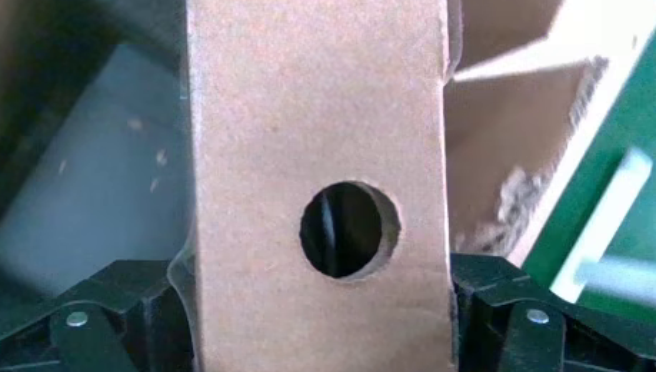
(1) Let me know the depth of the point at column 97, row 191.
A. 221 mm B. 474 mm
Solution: B.
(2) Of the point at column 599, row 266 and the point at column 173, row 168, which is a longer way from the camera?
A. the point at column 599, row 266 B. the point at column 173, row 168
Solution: A.
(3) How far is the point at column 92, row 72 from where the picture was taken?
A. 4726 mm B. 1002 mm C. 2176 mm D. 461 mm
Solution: D.
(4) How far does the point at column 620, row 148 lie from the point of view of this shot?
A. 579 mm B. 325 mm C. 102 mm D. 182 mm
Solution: A.
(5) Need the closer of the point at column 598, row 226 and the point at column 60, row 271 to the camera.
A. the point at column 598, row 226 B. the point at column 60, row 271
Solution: B.
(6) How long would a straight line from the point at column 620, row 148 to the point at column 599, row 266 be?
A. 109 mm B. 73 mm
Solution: A.
